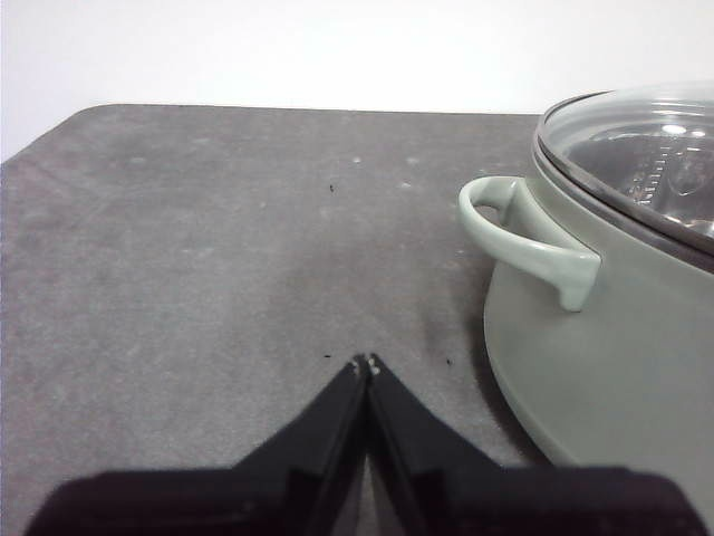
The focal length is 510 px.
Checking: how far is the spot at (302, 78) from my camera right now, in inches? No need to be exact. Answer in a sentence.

The spot at (302, 78) is at a depth of 29 in.

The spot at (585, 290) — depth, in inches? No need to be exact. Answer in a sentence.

From the viewpoint of this photo, the spot at (585, 290) is 7 in away.

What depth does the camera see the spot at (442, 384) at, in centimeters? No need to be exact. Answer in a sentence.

From the viewpoint of this photo, the spot at (442, 384) is 30 cm away.

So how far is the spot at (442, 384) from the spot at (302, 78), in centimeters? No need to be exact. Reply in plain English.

Straight-line distance, the spot at (442, 384) to the spot at (302, 78): 57 cm.

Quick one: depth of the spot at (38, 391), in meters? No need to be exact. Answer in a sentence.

The distance from the camera to the spot at (38, 391) is 0.28 m.

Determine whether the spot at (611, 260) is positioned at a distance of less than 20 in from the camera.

Yes.

